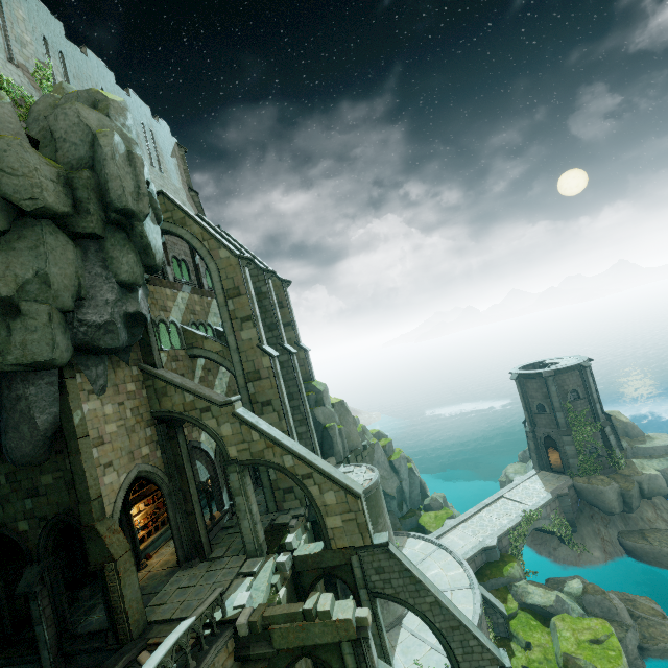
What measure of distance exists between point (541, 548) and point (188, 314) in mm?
35273

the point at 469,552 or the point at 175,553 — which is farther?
the point at 469,552

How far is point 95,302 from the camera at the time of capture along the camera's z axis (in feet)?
45.4

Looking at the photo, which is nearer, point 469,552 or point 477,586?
point 477,586

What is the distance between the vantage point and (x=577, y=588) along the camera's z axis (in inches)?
893

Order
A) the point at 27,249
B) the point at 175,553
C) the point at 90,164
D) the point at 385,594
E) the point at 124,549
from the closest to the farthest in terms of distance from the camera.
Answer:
1. the point at 27,249
2. the point at 124,549
3. the point at 90,164
4. the point at 385,594
5. the point at 175,553

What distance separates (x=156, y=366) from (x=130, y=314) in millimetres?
3487

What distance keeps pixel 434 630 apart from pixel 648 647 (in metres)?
15.1

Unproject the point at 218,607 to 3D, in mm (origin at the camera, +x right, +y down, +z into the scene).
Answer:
(-4508, 10709, 13055)

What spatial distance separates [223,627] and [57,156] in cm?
1978

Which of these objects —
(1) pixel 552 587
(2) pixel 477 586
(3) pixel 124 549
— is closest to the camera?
(3) pixel 124 549

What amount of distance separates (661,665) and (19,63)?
4722 cm

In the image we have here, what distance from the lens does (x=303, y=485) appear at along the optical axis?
51.9ft

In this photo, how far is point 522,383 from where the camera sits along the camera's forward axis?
3350 centimetres

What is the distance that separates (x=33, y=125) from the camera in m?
15.1

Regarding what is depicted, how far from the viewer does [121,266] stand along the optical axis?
47.5 ft

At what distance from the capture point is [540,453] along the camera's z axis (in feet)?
109

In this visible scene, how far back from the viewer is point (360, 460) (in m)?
28.8

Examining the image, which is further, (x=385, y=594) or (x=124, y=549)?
(x=385, y=594)

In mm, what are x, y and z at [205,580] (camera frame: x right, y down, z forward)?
(-5798, 11103, 15023)

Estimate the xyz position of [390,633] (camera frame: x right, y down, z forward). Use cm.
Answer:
(331, 1737, 1941)

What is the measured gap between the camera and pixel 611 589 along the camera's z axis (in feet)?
82.5

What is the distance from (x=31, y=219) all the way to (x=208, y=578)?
16478 mm
